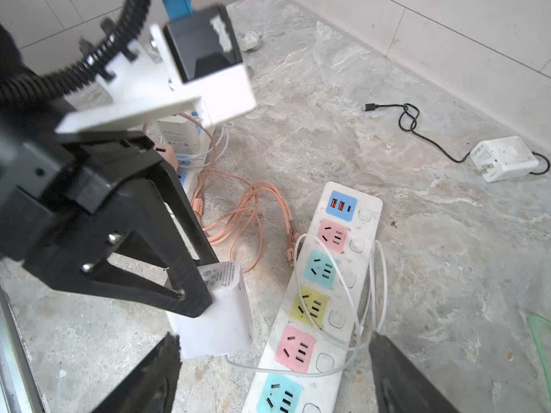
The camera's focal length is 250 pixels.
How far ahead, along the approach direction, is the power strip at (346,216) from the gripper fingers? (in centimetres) 21.7cm ahead.
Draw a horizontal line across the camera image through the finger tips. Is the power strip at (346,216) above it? Yes.
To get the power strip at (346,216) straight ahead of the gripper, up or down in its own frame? Move down.
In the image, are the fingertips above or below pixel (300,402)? The fingertips appear above pixel (300,402) in the image.
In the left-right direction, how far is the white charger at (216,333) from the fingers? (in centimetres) From here, 3.6cm left.
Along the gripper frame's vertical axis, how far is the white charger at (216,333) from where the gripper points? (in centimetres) Move 5.4cm down.
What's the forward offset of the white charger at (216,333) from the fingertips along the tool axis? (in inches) I'd say 2.0in.
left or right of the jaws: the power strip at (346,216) I'd say right.
